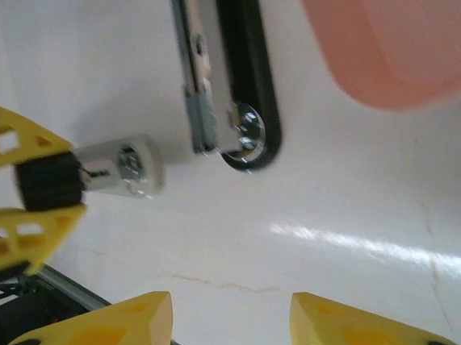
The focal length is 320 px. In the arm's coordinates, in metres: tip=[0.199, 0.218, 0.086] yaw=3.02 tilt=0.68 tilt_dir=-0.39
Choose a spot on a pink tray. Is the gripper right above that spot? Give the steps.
Pink tray: at (398, 54)
Spot straight below the gripper: (328, 227)
Gap right in the image ≈ 0.020 m
Gap up in the image ≈ 0.075 m
Image right, in the arm's axes = (cos(yaw), sin(yaw)) = (cos(3.02), sin(3.02)) = (-0.993, 0.121)
Image up, in the arm's axes = (-sin(yaw), cos(yaw)) = (-0.121, -0.993)
Move = gap right · image right + gap up · image up = 0.020 · (-0.993, 0.121) + 0.075 · (-0.121, -0.993) = (-0.029, -0.072) m
New position = tip + move = (0.199, 0.218) + (-0.029, -0.072) = (0.170, 0.146) m
Distance to move = √((-0.029)² + (-0.072)²) = 0.078 m
Lined up (within 0.02 m)? 0.078 ≥ 0.02, so no
